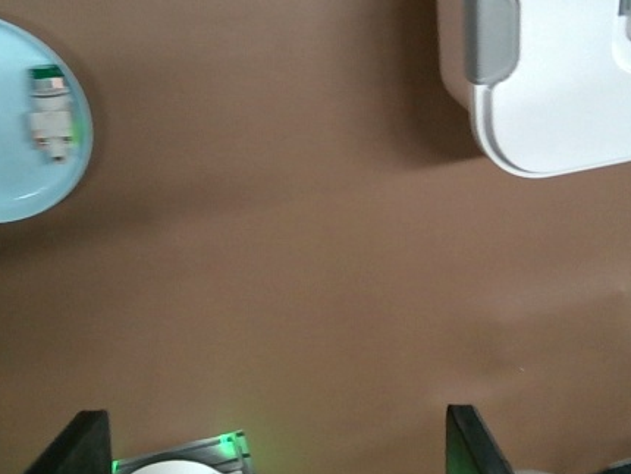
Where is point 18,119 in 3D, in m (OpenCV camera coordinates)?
(-0.260, -0.103, 0.490)

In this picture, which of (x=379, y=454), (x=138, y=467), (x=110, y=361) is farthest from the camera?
(x=379, y=454)

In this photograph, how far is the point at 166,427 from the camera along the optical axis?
2.259ft

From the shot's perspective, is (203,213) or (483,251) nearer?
(203,213)

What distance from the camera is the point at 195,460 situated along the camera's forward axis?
723 mm

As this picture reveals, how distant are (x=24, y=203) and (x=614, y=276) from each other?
0.675m

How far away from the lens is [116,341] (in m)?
0.618

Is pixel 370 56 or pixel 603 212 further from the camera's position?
pixel 603 212

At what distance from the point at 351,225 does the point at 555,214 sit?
9.54 inches

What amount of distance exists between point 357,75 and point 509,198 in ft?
0.753

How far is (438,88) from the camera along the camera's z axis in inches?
21.76

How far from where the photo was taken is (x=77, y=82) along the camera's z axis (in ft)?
1.575

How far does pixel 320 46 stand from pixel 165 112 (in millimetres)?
155

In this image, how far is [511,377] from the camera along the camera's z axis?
2.496ft

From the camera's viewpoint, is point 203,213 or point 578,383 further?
point 578,383

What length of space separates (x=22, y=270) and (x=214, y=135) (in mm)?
234

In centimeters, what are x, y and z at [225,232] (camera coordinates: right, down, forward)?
(-9.2, -0.5, 58.2)

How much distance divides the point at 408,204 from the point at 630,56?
0.848 feet

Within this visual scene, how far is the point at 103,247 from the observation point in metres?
0.565

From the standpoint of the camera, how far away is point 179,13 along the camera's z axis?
0.477 metres

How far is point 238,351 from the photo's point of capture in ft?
2.152

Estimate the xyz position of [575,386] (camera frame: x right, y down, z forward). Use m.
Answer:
(0.360, 0.206, 0.793)

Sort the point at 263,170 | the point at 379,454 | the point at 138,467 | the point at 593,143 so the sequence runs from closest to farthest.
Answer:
the point at 593,143 → the point at 263,170 → the point at 138,467 → the point at 379,454
